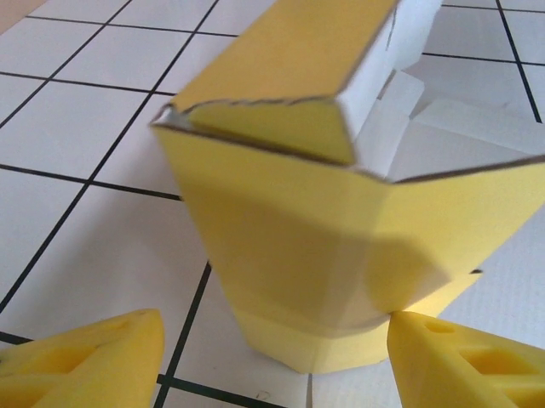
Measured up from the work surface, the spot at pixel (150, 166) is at 0.000 m.
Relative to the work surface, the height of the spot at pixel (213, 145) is 0.133 m.
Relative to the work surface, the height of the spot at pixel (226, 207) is 0.117 m.
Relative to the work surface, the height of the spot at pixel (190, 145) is 0.132 m.
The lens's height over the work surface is 0.170 m.
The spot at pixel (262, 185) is 0.126 m above the work surface.
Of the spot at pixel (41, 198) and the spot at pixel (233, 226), the spot at pixel (41, 198) is lower.
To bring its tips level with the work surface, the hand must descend 0.073 m.
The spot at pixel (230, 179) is 0.126 m above the work surface.
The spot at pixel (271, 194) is 0.124 m above the work surface.
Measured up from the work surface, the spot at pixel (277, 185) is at 0.127 m.
